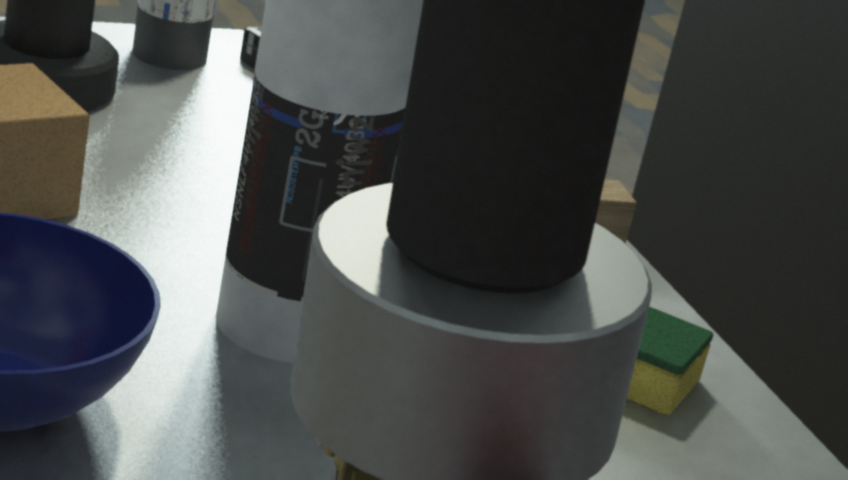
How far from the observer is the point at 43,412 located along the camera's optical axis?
82.8cm

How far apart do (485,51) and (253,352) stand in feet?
2.226

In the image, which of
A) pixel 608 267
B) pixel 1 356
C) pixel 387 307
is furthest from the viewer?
pixel 1 356

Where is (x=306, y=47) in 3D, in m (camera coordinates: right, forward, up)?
(-0.062, 0.901, 0.101)

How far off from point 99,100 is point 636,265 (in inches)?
36.53

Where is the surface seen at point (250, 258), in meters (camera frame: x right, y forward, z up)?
(-0.097, 0.962, -0.010)

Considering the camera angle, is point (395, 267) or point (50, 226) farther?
point (50, 226)

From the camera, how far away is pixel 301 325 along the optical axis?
358 millimetres

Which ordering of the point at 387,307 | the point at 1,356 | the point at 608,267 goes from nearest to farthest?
the point at 387,307 → the point at 608,267 → the point at 1,356

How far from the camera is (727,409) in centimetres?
102.9

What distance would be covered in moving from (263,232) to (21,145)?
0.615 feet

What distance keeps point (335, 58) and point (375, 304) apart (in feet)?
1.904

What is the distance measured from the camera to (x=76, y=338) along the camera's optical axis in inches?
36.56

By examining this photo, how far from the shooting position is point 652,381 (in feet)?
3.289

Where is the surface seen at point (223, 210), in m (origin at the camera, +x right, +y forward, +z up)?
(-0.133, 1.139, 0.020)

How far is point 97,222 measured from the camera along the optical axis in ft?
3.573

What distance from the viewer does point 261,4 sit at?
12.781ft

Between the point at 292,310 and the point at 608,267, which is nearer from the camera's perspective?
the point at 608,267

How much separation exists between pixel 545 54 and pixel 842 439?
1144mm

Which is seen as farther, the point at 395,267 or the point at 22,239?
the point at 22,239

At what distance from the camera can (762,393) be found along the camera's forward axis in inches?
41.57

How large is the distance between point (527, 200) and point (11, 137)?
757 millimetres

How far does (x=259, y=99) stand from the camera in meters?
0.934
